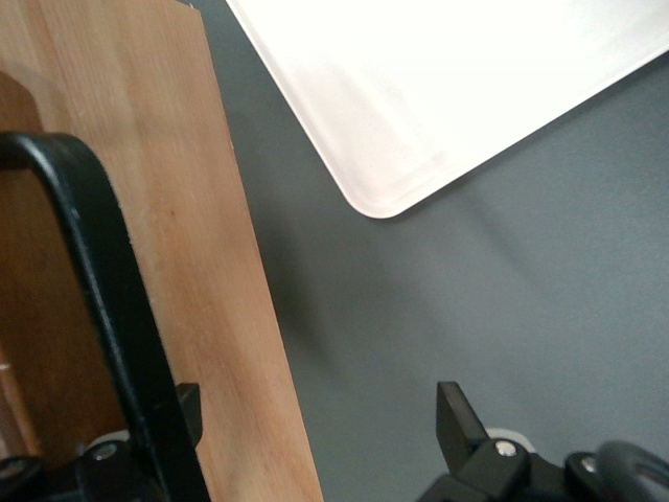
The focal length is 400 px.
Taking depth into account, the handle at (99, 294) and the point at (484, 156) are 27.7 centimeters apart.
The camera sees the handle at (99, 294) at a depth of 9.1 centimeters.
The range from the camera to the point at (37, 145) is 8.8 centimeters.
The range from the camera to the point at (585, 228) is 28.6 centimeters.
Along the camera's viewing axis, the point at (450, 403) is 12.1 centimeters out.
